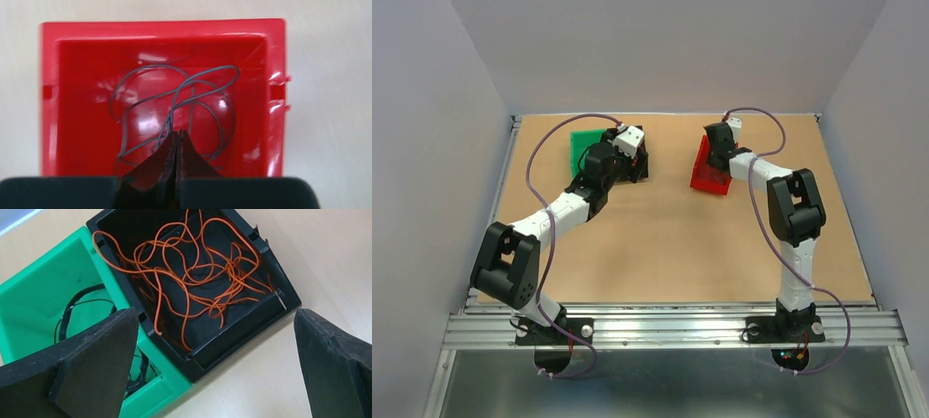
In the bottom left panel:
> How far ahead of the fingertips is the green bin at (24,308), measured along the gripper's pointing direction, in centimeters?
10.9
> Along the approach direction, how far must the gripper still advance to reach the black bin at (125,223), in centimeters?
17.2
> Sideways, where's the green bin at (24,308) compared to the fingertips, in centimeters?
left: 20.5
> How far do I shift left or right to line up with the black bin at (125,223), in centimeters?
left: 9.8
